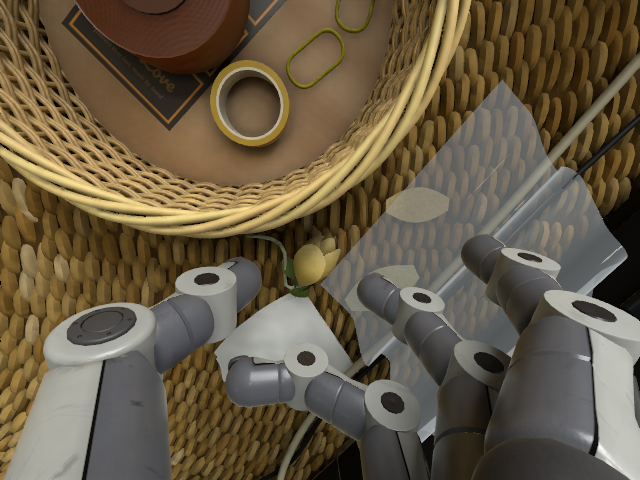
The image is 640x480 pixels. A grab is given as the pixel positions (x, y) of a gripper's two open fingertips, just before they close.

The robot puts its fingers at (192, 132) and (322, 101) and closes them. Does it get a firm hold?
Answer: Yes

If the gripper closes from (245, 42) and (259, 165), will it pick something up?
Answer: No

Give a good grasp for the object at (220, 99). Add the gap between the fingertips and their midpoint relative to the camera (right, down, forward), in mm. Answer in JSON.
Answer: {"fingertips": [[222, 153], [286, 57]], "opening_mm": 65, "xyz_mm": [-39, -77, 161]}

